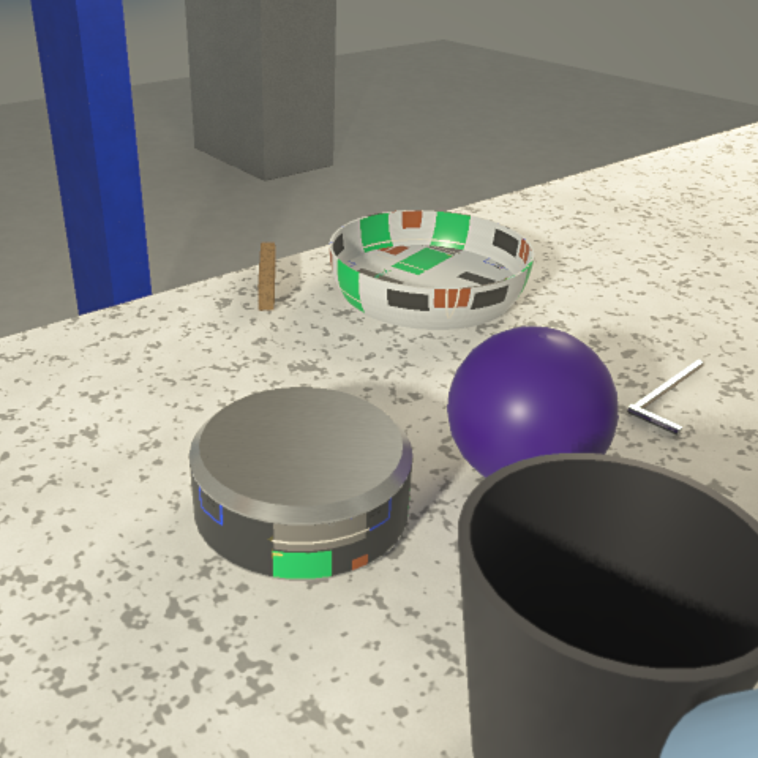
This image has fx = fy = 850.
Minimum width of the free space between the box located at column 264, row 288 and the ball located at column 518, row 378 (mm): 155 millimeters
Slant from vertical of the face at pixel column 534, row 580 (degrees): 9°
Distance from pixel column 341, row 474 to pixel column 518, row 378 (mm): 75 millimeters
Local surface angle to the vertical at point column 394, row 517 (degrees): 0°
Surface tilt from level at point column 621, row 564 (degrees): 81°
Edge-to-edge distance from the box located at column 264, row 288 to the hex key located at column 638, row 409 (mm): 200 millimeters
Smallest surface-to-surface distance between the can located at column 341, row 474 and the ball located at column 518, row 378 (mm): 20 millimeters
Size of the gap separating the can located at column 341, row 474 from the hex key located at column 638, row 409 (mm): 126 millimeters
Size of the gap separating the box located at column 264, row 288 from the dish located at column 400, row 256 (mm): 33 millimeters
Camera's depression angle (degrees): 31°
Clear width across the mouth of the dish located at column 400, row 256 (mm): 116 millimeters
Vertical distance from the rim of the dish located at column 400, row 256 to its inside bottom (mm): 22 millimeters
